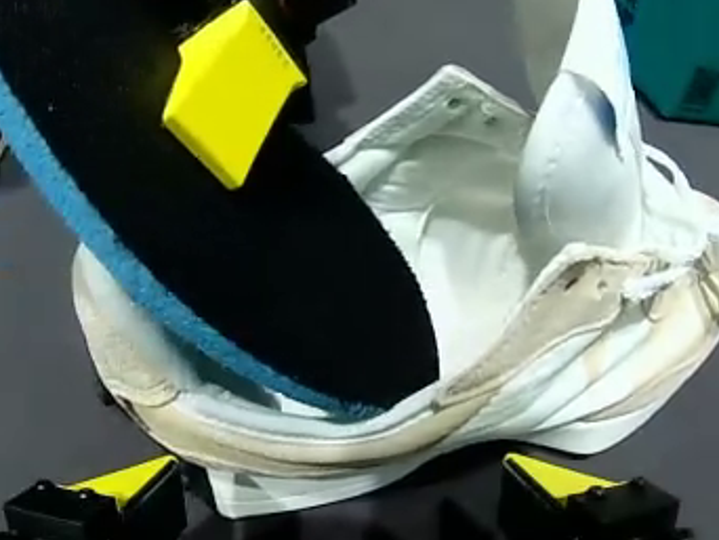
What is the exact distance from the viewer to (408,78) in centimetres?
33.3

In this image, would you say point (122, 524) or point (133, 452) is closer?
point (122, 524)

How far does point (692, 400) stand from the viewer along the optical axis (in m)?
0.173

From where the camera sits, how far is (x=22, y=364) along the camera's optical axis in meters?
0.202

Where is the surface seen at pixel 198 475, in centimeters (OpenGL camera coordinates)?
(-6.9, -8.7, -16.7)

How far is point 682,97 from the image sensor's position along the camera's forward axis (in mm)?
285

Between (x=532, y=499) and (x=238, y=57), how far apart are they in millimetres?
127

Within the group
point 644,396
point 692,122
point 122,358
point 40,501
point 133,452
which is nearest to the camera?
point 40,501

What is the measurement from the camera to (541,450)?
0.546ft

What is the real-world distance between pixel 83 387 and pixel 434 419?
0.610ft

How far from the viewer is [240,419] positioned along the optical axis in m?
0.094

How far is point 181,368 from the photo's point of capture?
89 mm

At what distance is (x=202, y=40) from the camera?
0.279 feet

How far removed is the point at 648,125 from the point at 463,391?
0.332 meters

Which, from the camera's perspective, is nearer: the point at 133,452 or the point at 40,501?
the point at 40,501

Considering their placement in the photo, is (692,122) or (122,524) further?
(692,122)

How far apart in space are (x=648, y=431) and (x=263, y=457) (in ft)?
0.580

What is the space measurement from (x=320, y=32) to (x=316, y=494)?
40.1cm

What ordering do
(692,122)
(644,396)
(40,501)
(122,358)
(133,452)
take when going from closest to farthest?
(40,501) → (122,358) → (644,396) → (133,452) → (692,122)

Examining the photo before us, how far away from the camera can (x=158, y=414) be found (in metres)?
0.091

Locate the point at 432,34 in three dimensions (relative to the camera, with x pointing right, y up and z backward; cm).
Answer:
(7.1, 22.7, -38.2)

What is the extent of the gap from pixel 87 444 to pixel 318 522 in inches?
4.71

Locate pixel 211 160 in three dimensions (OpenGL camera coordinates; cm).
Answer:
(-2.7, 2.1, -7.7)
